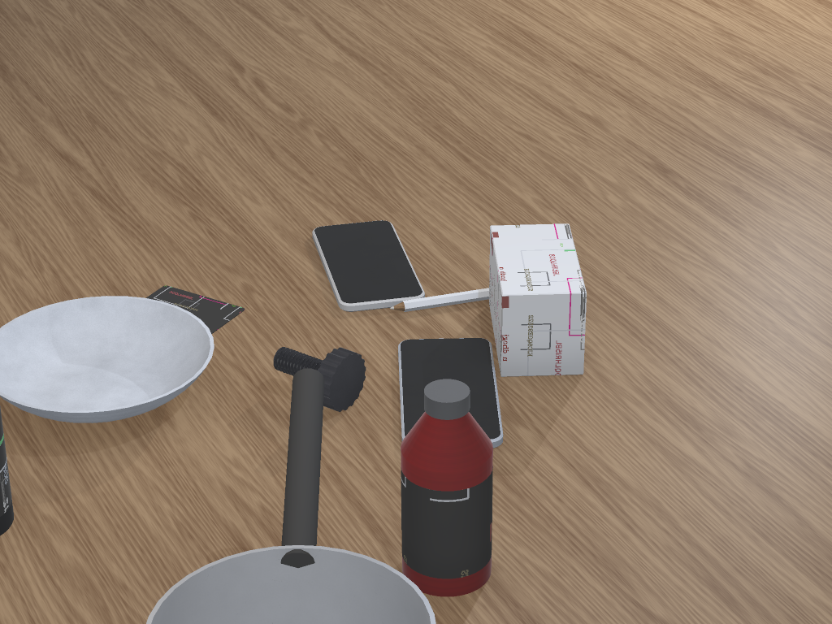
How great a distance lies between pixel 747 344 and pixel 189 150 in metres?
0.639

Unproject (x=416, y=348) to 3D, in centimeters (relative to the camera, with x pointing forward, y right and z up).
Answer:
(159.5, 0.0, -3.0)

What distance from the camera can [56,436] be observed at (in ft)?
4.912

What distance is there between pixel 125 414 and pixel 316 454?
252mm

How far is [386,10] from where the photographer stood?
231.7cm

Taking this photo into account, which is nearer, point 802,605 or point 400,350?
point 802,605

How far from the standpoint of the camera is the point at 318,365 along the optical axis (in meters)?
1.527

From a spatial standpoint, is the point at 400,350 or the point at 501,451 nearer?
the point at 501,451

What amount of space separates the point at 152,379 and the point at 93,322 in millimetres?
86

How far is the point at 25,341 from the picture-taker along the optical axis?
5.195 feet

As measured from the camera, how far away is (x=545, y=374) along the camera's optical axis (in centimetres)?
157.1

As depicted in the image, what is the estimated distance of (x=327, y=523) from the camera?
1394mm

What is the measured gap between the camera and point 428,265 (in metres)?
1.742

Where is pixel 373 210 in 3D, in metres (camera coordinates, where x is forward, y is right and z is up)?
(1.842, -0.040, 0.096)

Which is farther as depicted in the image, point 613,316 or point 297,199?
point 297,199

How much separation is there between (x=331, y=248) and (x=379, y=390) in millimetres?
238

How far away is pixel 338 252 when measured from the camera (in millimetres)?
1748
